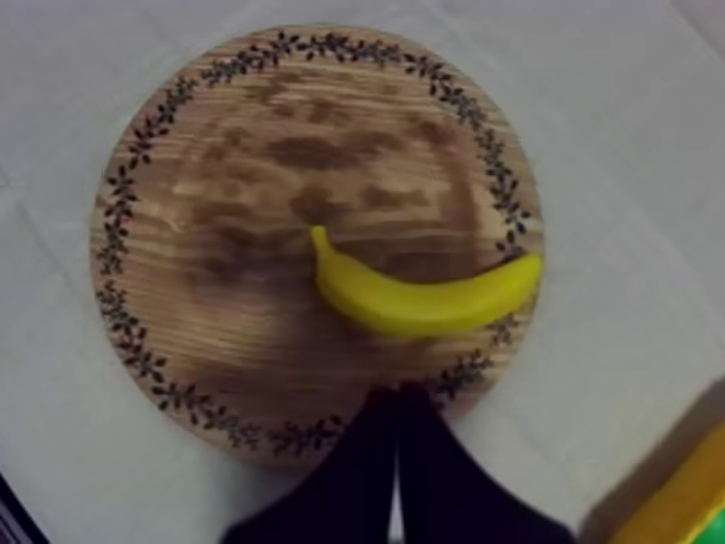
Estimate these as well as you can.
I'm wondering how far the wooden board at (207,217) is from the banana at (424,301). Answer in cm. Number only.
15.3
Next, the distance between point (662,51) and point (579,365). Answer in cm. Number only.
27.8
Quick one: depth of the banana at (424,301) in cm? Number only.
32.1
How far back from the lens is the wooden board at (207,217) in cm? Number only.
36.1
What's the camera depth reading for point (612,482) in cm? Number only.
34.7
Say the depth of point (536,262). Answer in cm. Number only.
33.5
